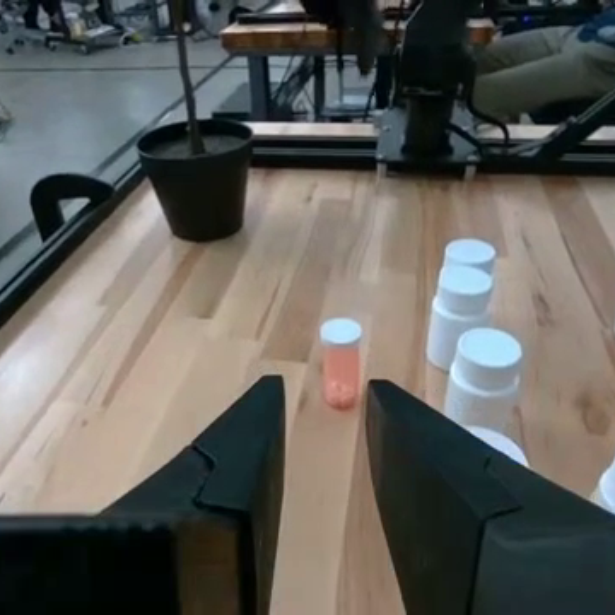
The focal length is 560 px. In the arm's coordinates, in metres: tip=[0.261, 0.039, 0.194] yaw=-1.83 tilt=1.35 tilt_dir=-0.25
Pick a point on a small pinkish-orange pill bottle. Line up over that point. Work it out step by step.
Small pinkish-orange pill bottle: pixel (340, 332)
Going straight down, the gripper lands: below the image
Offset right in the image ≈ 0.018 m
Offset up in the image ≈ 0.210 m
Image right, in the arm's axes = (cos(yaw), sin(yaw)) = (cos(-1.83), sin(-1.83)) = (-0.256, -0.967)
Image up, in the arm's axes = (-sin(yaw), cos(yaw)) = (0.967, -0.256)
Move = offset right × image right + offset up × image up = 0.018 × (-0.256, -0.967) + 0.210 × (0.967, -0.256) = (0.198, -0.071) m
Target = tip + move = (0.261, 0.039) + (0.198, -0.071) = (0.459, -0.032) m
Distance to move = √(0.198² + (-0.071)²) = 0.210 m
Lined up already (within 0.02 m)? 0.210 ≥ 0.02, so no
